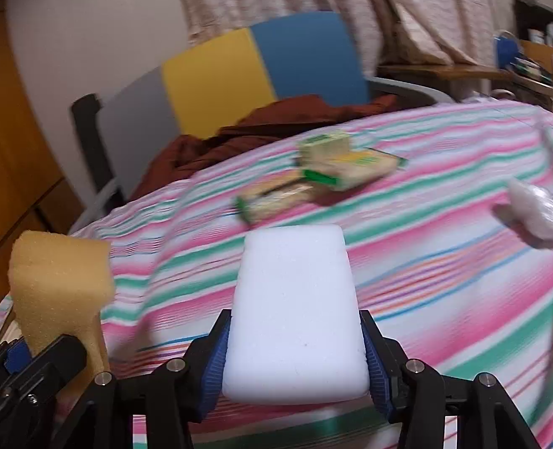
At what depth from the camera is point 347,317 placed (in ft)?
0.331

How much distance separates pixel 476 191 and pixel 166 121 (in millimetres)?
1011

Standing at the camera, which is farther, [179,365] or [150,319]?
[150,319]

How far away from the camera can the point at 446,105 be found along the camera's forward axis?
406 millimetres

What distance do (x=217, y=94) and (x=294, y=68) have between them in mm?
301

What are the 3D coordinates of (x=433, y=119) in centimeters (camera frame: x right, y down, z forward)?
(26.4, -18.9, 36.0)

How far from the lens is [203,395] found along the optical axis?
0.067m

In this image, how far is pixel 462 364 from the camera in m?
0.091

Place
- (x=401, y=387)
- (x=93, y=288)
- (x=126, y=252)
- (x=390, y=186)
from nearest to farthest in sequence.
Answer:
(x=401, y=387) → (x=93, y=288) → (x=390, y=186) → (x=126, y=252)

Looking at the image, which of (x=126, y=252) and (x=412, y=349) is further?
(x=126, y=252)

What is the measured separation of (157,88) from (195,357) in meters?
1.076

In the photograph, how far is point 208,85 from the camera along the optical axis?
857mm

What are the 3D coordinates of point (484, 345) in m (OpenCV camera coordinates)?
(0.111, 0.063, 0.093)

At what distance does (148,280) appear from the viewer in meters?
0.250

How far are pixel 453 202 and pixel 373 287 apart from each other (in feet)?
0.403

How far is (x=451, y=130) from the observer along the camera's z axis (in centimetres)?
31.1

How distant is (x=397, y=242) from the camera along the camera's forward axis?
0.179 metres
